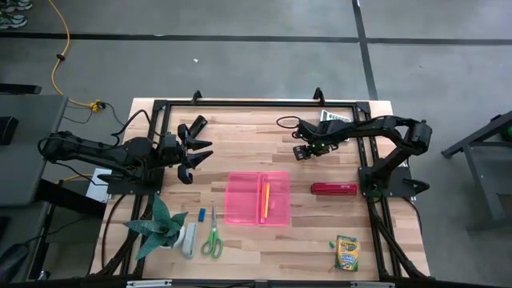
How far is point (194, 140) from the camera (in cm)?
78.6
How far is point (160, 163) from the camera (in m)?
0.76
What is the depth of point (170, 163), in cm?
76.7
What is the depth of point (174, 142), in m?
0.71
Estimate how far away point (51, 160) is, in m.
0.78
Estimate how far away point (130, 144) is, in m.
0.70
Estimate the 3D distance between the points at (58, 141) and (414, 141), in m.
1.03
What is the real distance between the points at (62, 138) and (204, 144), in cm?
44.6
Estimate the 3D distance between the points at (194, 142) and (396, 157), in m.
0.63
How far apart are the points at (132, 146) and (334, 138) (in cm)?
60.8
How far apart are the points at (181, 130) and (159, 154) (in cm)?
9.6
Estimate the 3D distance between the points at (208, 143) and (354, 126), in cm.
45.3
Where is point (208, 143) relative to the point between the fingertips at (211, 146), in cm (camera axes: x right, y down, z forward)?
-1.1, -1.0, 0.7
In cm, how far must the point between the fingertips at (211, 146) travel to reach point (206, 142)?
2.1
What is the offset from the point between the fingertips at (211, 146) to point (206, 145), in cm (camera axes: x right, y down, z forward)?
-1.7, -0.5, 1.3
